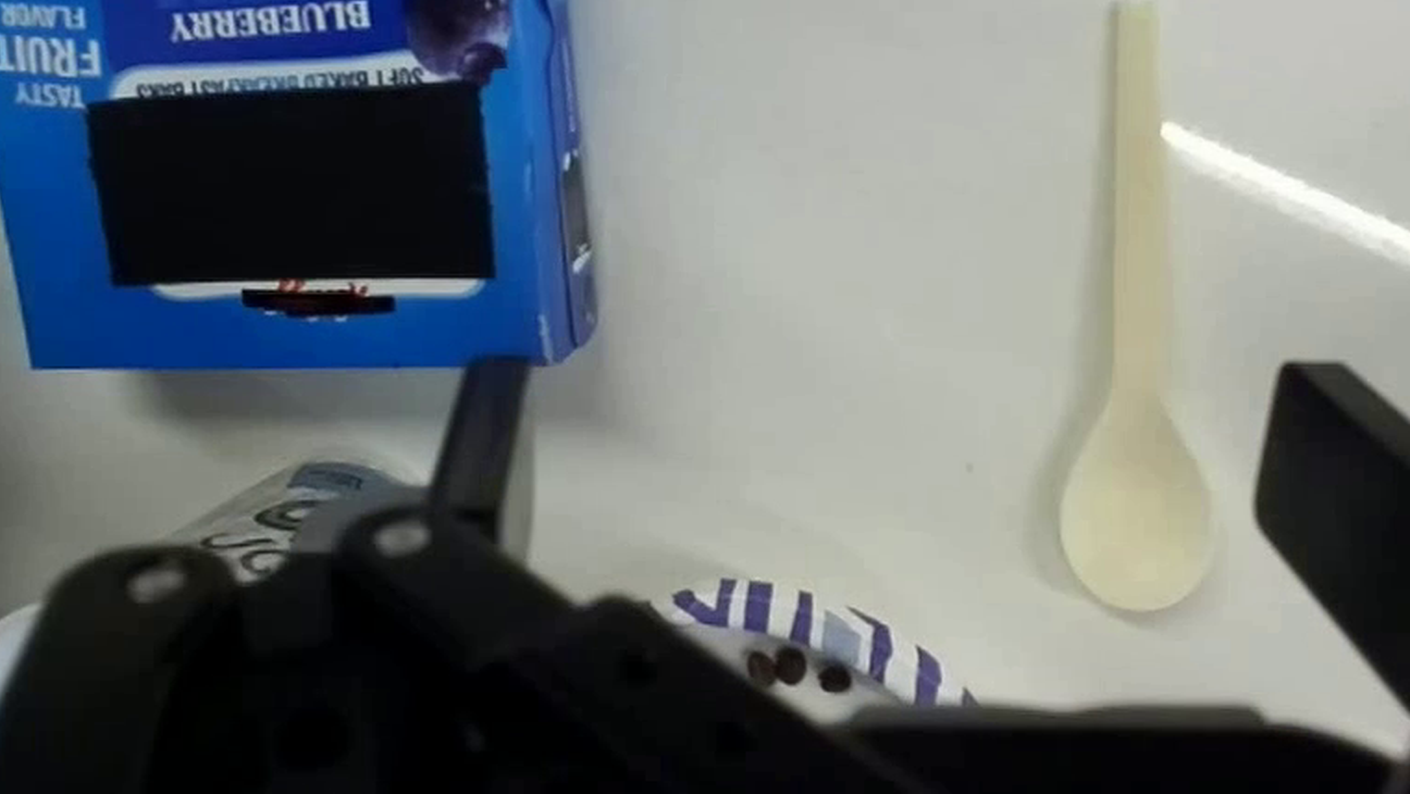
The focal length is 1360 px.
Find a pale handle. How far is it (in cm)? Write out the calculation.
Location: (1140, 186)
Opposite edges: (1141, 2), (1141, 389)
Apparent span = 389 - 2 = 387 px
Actual span ~ 9.4 cm
Depth = focal length * actual span / apparent span = 1360 * 9.4 / 387 = 33.0 cm
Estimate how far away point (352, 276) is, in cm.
32.9
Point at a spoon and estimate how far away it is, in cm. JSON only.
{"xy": [1133, 491], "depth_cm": 34.3}
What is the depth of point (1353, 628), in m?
0.141
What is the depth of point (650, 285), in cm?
35.8
